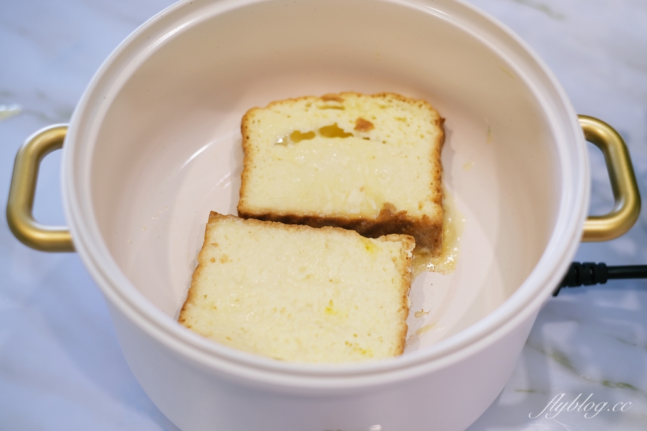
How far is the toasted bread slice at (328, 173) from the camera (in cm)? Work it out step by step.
Edges: (241, 174), (441, 174)
True span ≈ 11.7 cm
Span in pixels = 441 - 241 = 200 px
Focal length ≈ 950 px
Depth = focal length × true span / span in pixels = 950 × 11.7 / 200 = 55.6 cm
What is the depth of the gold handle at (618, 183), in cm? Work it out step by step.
Edges: (601, 120), (605, 241)
True span ≈ 6.4 cm
Span in pixels = √((605 - 601)² + (241 - 120)²) = 121 px
Depth = focal length × true span / span in pixels = 950 × 6.4 / 121 = 50.2 cm
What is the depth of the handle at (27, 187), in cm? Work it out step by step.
Edges: (46, 126), (53, 251)
True span ≈ 6.5 cm
Span in pixels = √((53 - 46)² + (251 - 126)²) = 125 px
Depth = focal length × true span / span in pixels = 950 × 6.5 / 125 = 49.4 cm
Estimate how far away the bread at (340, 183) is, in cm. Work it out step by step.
Edges: (241, 174), (441, 172)
True span ≈ 11.7 cm
Span in pixels = √((441 - 241)² + (174 - 172)²) = 200 px
Depth = focal length × true span / span in pixels = 950 × 11.7 / 200 = 55.6 cm
